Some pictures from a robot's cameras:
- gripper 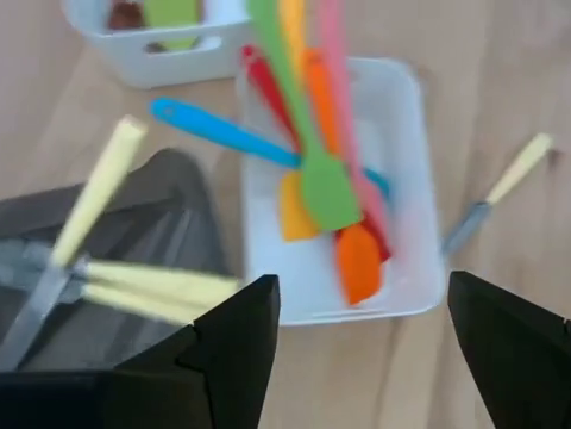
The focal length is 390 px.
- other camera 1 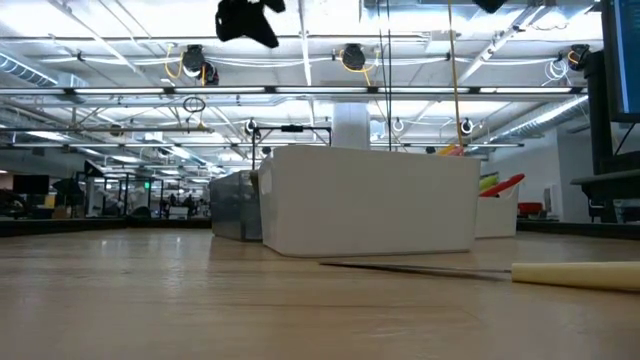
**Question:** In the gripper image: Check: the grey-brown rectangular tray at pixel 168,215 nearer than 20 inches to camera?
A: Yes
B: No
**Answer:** A

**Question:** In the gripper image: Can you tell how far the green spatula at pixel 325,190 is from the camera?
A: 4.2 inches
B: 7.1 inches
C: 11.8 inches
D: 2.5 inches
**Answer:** C

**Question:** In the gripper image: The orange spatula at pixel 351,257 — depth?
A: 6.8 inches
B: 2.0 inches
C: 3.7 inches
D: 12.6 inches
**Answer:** D

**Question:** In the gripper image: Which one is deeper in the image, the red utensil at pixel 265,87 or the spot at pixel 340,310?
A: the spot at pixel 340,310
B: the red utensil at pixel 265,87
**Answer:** A

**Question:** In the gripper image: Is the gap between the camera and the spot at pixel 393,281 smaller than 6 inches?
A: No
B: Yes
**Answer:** A

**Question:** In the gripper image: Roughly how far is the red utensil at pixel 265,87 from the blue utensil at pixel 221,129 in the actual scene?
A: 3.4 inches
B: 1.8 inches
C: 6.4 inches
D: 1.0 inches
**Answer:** B

